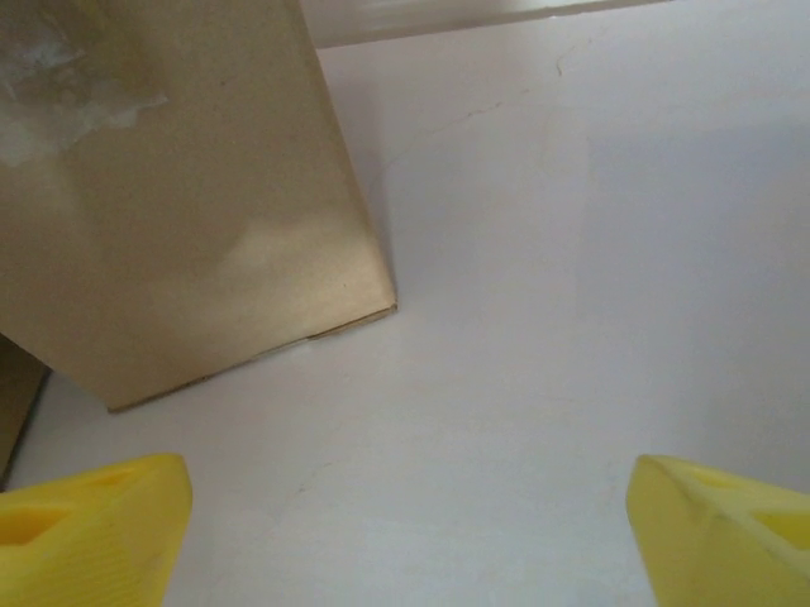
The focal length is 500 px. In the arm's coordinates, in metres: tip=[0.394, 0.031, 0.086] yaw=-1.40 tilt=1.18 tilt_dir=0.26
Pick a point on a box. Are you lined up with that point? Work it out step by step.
Box: at (186, 234)
Spot straight below the gripper: (454, 569)
Error right in the image: about -0.073 m
Error up in the image: about 0.084 m
Image right, in the arm's axes = (cos(yaw), sin(yaw)) = (cos(-1.40), sin(-1.40)) = (0.170, -0.985)
Image up, in the arm's axes = (-sin(yaw), cos(yaw)) = (0.985, 0.170)
Move = error right * image right + error up * image up = -0.073 * (0.170, -0.985) + 0.084 * (0.985, 0.170) = (0.070, 0.086) m
Goal = tip + move = (0.394, 0.031) + (0.070, 0.086) = (0.464, 0.117) m
Length of the move = sqrt(0.070^2 + 0.086^2) = 0.111 m
Lined up (within 0.02 m)? 0.111 >= 0.02, so no
